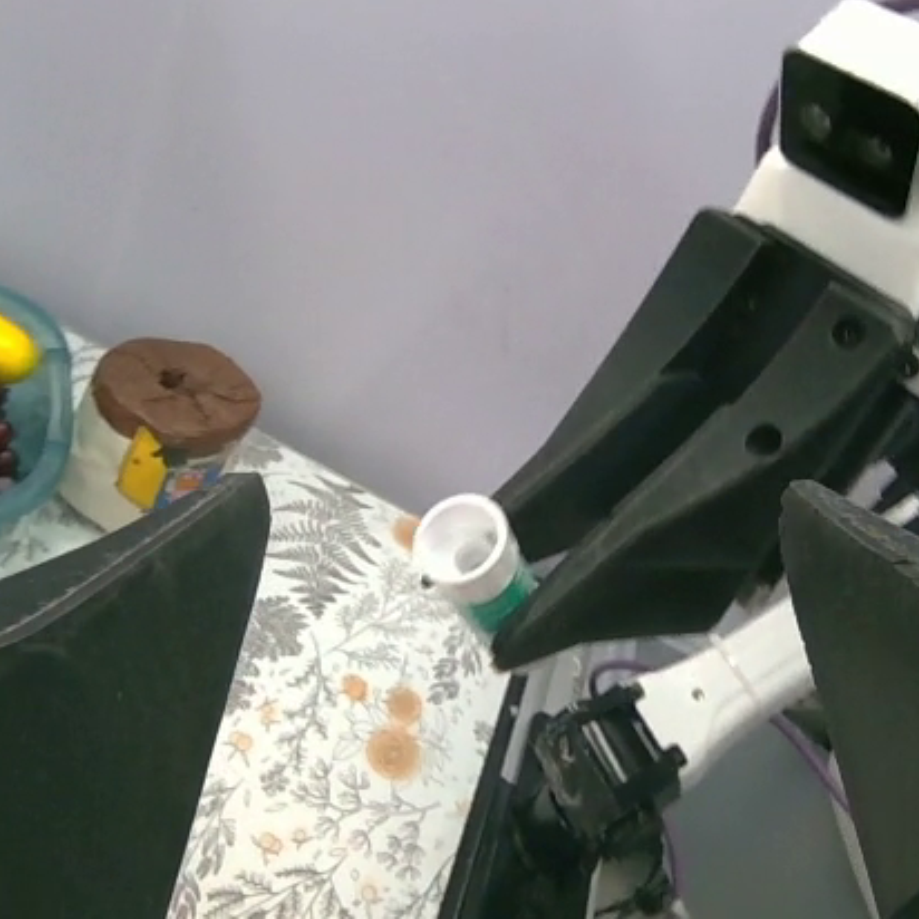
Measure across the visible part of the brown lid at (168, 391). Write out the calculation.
Actual size ~ 11.1 cm
Edges: (97, 367), (254, 420)
Apparent size = sqrt((254 - 97)**2 + (420 - 367)**2) = 166 px
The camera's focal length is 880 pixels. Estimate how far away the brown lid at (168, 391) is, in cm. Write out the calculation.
Distance = focal length * actual size / apparent size = 880 * 11.1 / 166 = 58.8 cm
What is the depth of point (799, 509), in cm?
14.0
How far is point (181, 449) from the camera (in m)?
0.596
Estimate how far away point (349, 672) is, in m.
0.647
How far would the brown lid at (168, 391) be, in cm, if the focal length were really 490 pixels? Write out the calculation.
Distance = focal length * actual size / apparent size = 490 * 11.1 / 166 = 32.8 cm
